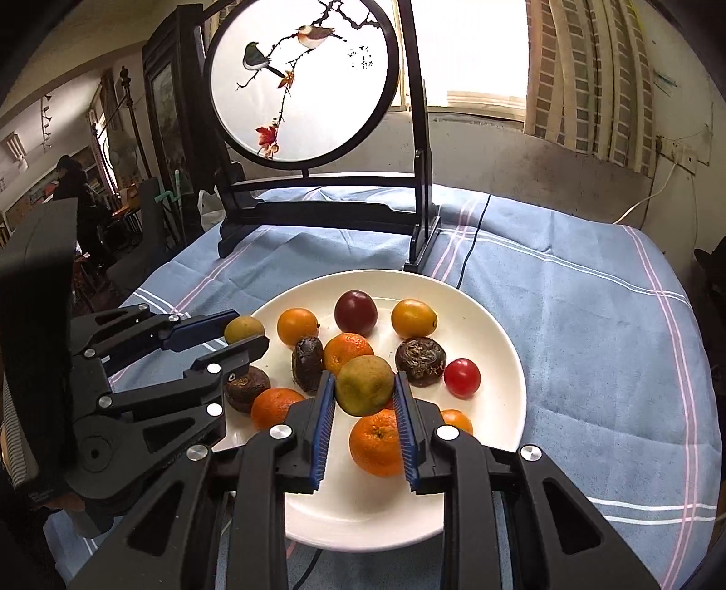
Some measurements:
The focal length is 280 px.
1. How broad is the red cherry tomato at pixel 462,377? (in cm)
3 centimeters
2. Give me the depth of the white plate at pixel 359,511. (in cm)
15 centimeters
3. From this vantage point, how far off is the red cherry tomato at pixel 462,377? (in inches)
8 inches
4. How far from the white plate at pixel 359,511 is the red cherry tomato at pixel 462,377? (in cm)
12 centimeters
